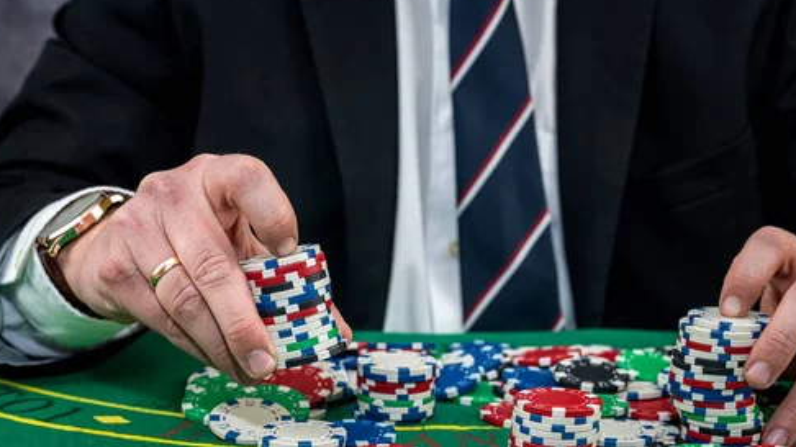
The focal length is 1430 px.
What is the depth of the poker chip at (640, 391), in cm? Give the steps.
Edges: (621, 394), (663, 391)
Actual size ≈ 2.3 cm
Size in the image = √((663 - 621)² + (394 - 391)²) = 42 px
Depth = focal length · actual size / size in the image = 1430 · 2.3 / 42 = 78.3 cm
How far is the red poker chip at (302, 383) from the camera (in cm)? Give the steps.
Edges: (271, 374), (327, 402)
Actual size ≈ 3.4 cm
Size in the image = √((327 - 271)² + (402 - 374)²) = 63 px
Depth = focal length · actual size / size in the image = 1430 · 3.4 / 63 = 77.2 cm
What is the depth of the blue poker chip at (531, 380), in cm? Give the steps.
Edges: (501, 379), (553, 376)
Actual size ≈ 3.0 cm
Size in the image = √((553 - 501)² + (379 - 376)²) = 52 px
Depth = focal length · actual size / size in the image = 1430 · 3.0 / 52 = 82.5 cm
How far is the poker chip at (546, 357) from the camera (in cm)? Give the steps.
Edges: (510, 360), (581, 353)
Actual size ≈ 4.3 cm
Size in the image = √((581 - 510)² + (360 - 353)²) = 71 px
Depth = focal length · actual size / size in the image = 1430 · 4.3 / 71 = 86.6 cm
